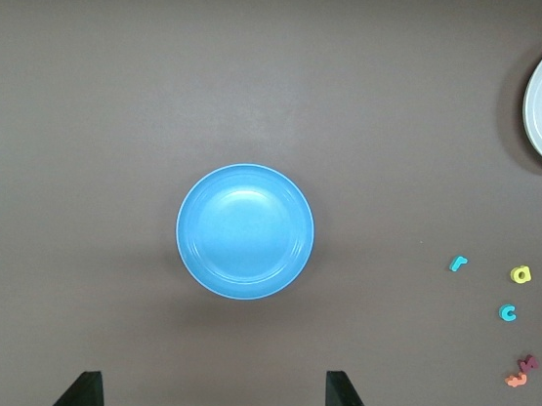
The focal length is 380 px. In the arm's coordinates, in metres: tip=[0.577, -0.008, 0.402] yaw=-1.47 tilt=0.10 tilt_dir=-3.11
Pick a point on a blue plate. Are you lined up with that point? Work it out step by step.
Blue plate: at (246, 224)
Going straight down, the gripper lands at: (234, 228)
Offset right in the image ≈ 0.019 m
Offset up in the image ≈ 0.005 m
Image right, in the arm's axes = (cos(yaw), sin(yaw)) = (cos(-1.47), sin(-1.47)) = (0.101, -0.995)
Image up, in the arm's axes = (-sin(yaw), cos(yaw)) = (0.995, 0.101)
Move = offset right × image right + offset up × image up = 0.019 × (0.101, -0.995) + 0.005 × (0.995, 0.101) = (0.007, -0.018) m
Goal = tip + move = (0.577, -0.008) + (0.007, -0.018) = (0.584, -0.026) m
Distance to move = √(0.007² + (-0.018)²) = 0.019 m
Lined up (within 0.02 m)? 0.019 < 0.02, so yes
